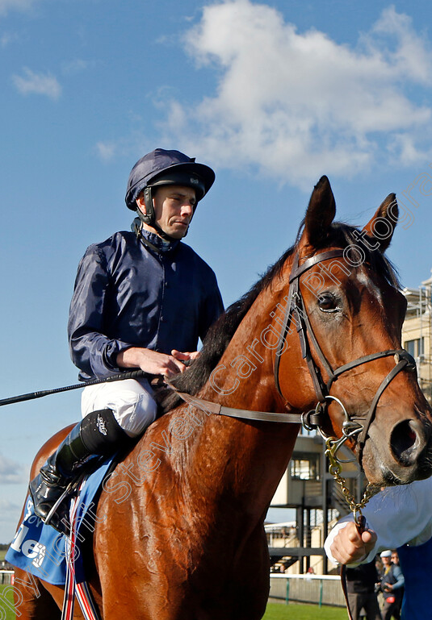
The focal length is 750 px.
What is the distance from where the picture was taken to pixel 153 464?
3468 mm

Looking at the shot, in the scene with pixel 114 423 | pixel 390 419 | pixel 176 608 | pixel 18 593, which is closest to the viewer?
pixel 390 419

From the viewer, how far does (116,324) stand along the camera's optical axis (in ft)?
13.3

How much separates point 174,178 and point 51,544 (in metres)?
2.07

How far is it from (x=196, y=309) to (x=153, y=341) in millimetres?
336

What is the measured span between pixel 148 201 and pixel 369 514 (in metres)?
2.16

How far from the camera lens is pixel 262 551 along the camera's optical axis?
11.3ft

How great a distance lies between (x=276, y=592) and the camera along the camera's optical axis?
2439 centimetres

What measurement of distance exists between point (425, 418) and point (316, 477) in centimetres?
3846

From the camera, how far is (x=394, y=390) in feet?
8.61

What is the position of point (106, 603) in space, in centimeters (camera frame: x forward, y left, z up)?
(334, 49, -130)

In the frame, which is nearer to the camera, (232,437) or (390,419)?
(390,419)

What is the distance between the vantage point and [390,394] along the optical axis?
8.60ft

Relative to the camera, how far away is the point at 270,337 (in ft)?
10.5

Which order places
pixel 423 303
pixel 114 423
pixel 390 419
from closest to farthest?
pixel 390 419 → pixel 114 423 → pixel 423 303

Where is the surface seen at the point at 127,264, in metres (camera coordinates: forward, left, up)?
(4.07, 0.48, 0.25)

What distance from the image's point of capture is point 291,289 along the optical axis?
312cm

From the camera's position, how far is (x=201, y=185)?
4.26 metres

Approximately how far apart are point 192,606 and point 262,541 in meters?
0.51

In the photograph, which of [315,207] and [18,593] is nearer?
[315,207]

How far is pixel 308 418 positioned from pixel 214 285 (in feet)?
5.26

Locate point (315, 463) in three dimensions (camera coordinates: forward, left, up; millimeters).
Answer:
(40803, -5417, -8366)

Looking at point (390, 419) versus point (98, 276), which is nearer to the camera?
point (390, 419)
